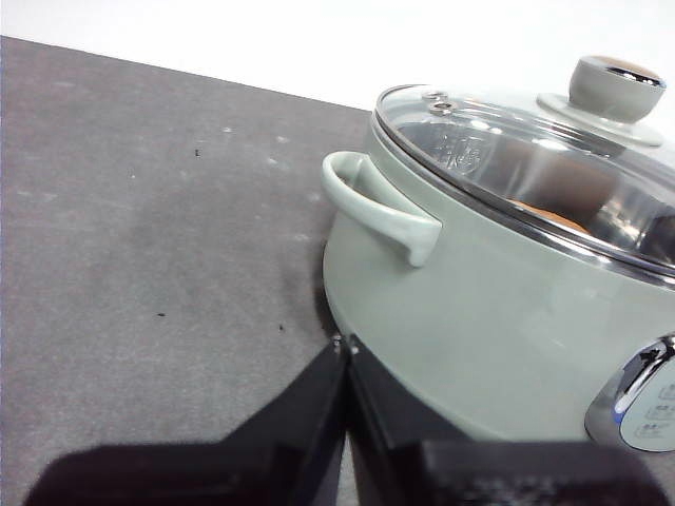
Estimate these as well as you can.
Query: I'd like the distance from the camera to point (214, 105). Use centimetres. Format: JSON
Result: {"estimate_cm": 62.0}
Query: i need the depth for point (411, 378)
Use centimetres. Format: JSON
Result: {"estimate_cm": 25.3}
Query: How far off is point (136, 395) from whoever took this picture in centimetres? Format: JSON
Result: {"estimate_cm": 24.8}
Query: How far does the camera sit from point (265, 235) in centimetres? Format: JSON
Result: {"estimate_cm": 39.9}
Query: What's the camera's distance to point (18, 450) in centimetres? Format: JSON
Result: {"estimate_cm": 21.2}
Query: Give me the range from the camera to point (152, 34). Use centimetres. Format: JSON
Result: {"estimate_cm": 67.7}
